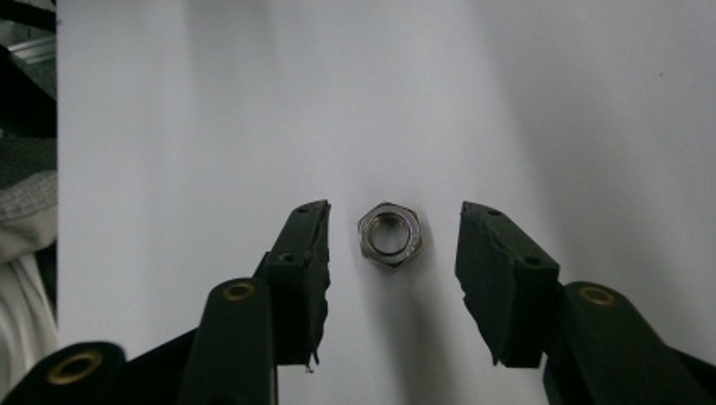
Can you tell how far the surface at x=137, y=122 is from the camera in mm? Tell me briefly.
Around 167 millimeters.
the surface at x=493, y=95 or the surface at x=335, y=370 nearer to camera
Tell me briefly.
The surface at x=335, y=370 sits closer.
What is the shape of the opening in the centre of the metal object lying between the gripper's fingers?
The opening is round.
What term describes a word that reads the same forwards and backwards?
A palindrome
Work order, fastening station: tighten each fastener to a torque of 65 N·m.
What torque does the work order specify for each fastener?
The work order specifies a torque of 65 N·m.
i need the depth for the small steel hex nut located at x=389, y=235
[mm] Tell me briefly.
Its depth is about 139 millimeters.
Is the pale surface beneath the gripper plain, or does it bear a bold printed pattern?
The pale surface is plain, with only soft shadows across it.
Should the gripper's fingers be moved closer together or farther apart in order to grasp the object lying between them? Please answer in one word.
Closer
